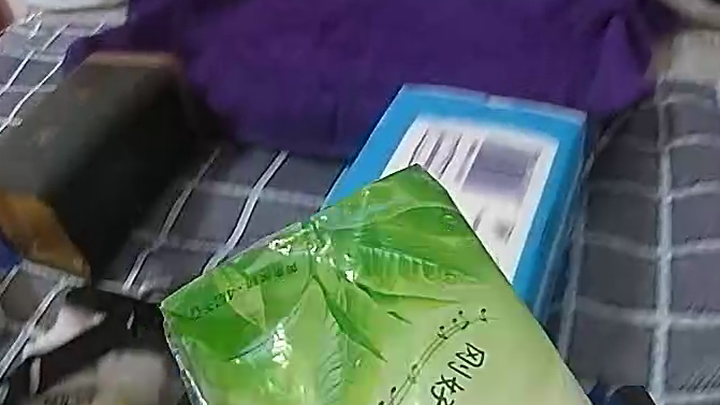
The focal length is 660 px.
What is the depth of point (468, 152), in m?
0.27
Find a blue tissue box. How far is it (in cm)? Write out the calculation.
Position in the image: (509, 163)
Edges: (381, 118), (572, 222)
Size in the image = sqrt((572 - 381)^2 + (222 - 118)^2) = 217 px
Physical size: about 9.5 cm
Depth = focal length * physical size / size in the image = 660 * 9.5 / 217 = 28.9 cm
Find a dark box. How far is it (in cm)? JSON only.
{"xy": [73, 177], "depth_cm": 29.0}
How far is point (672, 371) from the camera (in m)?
0.26
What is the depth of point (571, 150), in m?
0.27
